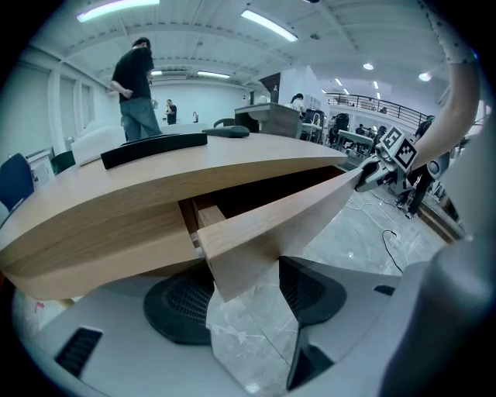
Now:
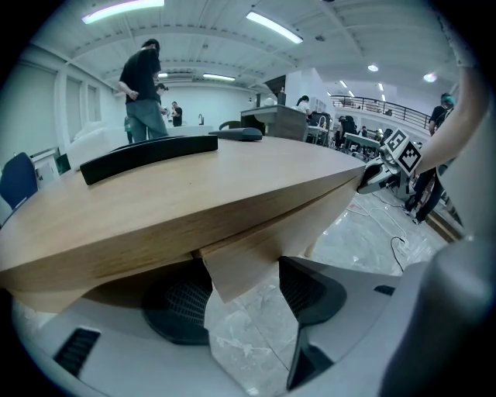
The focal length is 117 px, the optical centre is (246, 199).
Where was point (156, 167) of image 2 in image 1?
[161, 156]
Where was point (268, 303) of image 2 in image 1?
[261, 291]
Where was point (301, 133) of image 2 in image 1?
[295, 130]
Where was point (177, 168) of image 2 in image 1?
[177, 156]
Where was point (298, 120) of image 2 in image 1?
[292, 117]
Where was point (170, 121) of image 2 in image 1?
[165, 119]
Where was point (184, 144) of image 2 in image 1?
[180, 140]
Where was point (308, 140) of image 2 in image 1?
[302, 137]
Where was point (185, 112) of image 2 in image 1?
[180, 109]
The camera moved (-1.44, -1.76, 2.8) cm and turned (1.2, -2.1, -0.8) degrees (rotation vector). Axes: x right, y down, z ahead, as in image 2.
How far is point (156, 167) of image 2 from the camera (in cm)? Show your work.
Match in image 1: (161, 156)
Lens distortion: too large to triangulate
Depth by eye ≈ 6.3 cm
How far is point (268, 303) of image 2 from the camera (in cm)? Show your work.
Match in image 1: (261, 291)
Lens distortion: too large to triangulate
Depth by eye ≈ 32.8 cm
